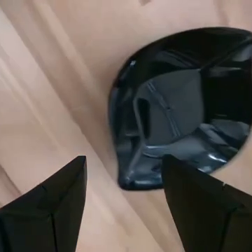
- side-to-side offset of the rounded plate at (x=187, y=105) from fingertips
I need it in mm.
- Just about 32 mm to the right.
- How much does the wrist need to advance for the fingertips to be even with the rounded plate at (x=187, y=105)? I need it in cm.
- That'd be 1.7 cm.
